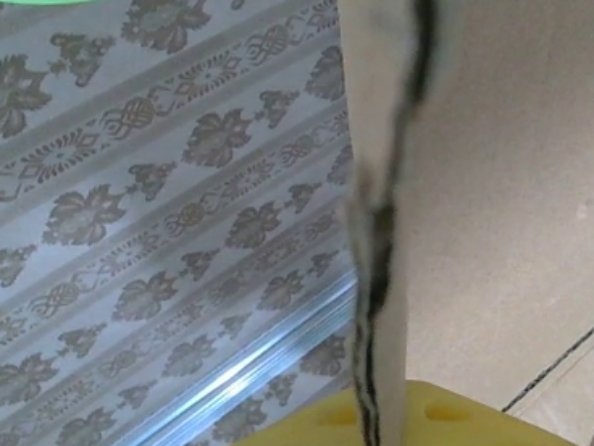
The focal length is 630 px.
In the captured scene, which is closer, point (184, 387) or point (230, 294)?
point (230, 294)

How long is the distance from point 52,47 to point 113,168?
12.6cm

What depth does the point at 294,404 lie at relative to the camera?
32.84 inches

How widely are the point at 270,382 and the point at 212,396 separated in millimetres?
75

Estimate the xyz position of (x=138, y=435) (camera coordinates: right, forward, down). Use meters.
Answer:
(-0.191, 0.824, 0.259)

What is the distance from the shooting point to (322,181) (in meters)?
0.733

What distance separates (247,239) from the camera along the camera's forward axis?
0.723 meters

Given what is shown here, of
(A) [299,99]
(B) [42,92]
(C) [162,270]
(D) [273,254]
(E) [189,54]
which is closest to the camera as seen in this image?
(B) [42,92]

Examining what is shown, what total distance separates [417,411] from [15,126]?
470 mm

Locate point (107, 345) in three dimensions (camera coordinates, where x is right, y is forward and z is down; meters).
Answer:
(-0.195, 0.701, 0.126)

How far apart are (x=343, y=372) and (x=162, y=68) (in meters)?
0.487

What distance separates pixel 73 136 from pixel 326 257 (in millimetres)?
402

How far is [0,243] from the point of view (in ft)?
1.790

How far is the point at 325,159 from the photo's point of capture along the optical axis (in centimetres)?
70.9

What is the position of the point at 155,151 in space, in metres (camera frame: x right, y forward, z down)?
(-0.122, 0.571, -0.064)

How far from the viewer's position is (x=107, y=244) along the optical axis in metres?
0.610

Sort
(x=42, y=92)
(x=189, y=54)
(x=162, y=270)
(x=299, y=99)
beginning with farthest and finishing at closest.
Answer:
(x=162, y=270), (x=299, y=99), (x=189, y=54), (x=42, y=92)

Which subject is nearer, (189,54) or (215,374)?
(189,54)

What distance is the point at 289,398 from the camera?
0.840 m

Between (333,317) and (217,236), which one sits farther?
(333,317)

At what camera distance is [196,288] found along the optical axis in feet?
2.372

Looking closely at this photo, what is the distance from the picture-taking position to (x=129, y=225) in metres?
0.611

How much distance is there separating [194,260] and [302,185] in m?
0.142
